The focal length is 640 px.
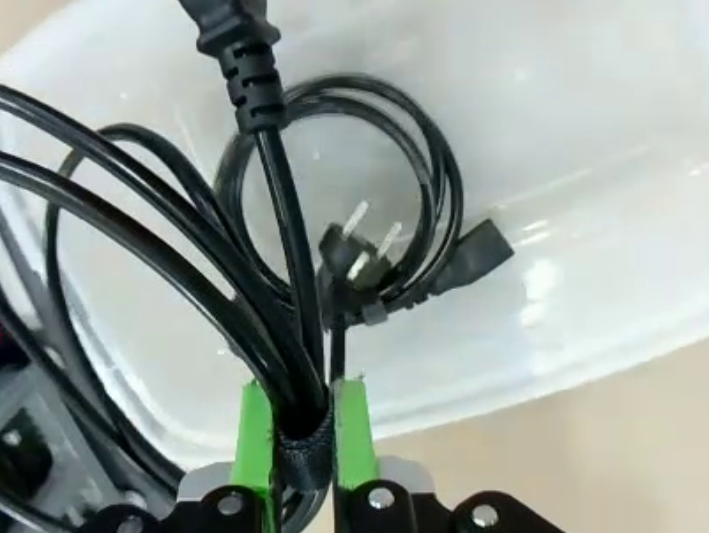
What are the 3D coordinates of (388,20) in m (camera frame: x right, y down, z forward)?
(0.018, -0.121, 0.301)

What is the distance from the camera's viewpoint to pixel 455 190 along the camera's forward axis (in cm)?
30.7

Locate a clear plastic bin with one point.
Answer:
(628, 54)

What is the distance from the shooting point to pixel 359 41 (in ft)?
1.003

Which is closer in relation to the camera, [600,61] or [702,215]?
[702,215]

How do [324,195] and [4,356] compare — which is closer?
[324,195]

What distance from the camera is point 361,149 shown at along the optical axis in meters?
0.331

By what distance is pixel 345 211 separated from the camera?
1.133 feet

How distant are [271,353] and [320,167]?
21.1 centimetres

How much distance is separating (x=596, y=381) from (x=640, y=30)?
21.0cm

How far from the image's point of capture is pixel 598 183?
32.2cm

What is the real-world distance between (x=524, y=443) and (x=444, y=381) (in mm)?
162

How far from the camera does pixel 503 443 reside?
40.5 centimetres

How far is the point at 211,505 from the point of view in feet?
0.344

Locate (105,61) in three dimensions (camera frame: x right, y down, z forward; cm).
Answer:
(-11.7, -9.8, 27.8)

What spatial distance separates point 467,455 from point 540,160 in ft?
0.664

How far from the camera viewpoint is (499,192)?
332 mm

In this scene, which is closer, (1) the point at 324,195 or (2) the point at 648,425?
(1) the point at 324,195

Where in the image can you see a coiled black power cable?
[188,248]
